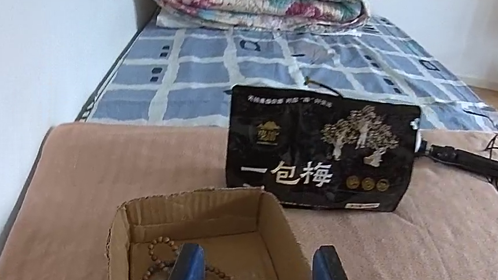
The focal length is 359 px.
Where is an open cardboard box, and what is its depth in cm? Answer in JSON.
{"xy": [291, 239], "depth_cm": 34.1}
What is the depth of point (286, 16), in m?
1.073
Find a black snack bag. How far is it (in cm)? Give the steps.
Location: (321, 156)
Opposite edges: (312, 208), (327, 93)
Apparent span = √((327 − 312)² + (208 − 93)²) = 116 px
Physical span ≈ 14.4 cm
Depth = focal length × physical span ÷ apparent span = 359 × 14.4 ÷ 116 = 44.6 cm
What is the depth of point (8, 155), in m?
0.395
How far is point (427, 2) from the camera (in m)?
1.509
